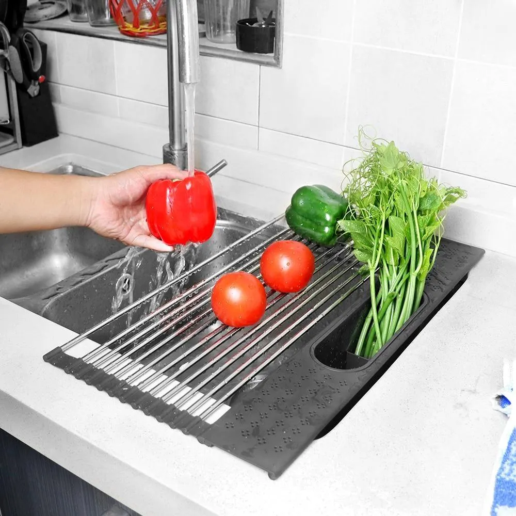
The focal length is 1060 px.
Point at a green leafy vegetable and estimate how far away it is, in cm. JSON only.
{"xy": [393, 235], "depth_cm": 135.1}
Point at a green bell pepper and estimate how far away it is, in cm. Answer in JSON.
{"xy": [316, 213], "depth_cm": 146.4}
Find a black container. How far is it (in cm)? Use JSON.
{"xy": [37, 111], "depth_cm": 183.4}
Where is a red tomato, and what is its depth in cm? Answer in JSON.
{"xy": [239, 299], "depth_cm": 128.7}
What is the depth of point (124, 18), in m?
1.723
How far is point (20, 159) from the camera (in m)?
1.775
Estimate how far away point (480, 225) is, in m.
1.490
